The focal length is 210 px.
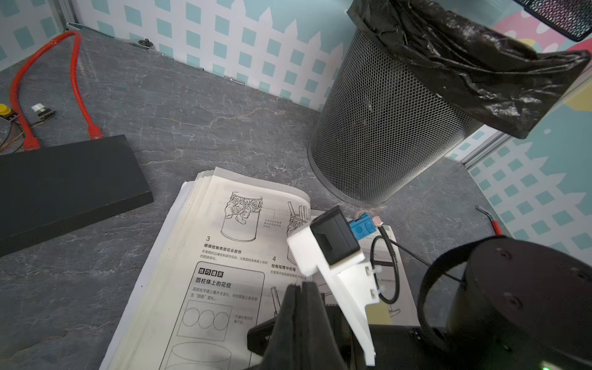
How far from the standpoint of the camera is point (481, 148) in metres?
0.748

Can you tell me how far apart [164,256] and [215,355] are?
11.3cm

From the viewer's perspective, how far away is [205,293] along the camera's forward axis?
0.230m

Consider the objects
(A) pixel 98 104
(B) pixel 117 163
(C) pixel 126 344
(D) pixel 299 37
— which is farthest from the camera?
(D) pixel 299 37

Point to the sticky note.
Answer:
(382,309)

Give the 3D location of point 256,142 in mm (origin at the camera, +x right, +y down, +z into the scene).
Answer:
(-83, -71, 420)

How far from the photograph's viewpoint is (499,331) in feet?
0.318

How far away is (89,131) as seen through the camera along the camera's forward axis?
0.288m

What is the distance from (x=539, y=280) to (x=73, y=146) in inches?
17.22

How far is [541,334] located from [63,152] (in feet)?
1.402

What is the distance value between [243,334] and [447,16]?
1.193 feet

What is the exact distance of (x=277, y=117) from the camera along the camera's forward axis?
0.497m

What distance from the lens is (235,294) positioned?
237mm

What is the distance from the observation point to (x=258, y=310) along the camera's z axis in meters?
0.235

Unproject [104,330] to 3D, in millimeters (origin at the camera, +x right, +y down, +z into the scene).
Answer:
(-181, 132, 194)

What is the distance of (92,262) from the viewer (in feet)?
0.717

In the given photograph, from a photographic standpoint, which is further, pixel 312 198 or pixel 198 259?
pixel 312 198

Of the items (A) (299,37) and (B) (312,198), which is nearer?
(B) (312,198)
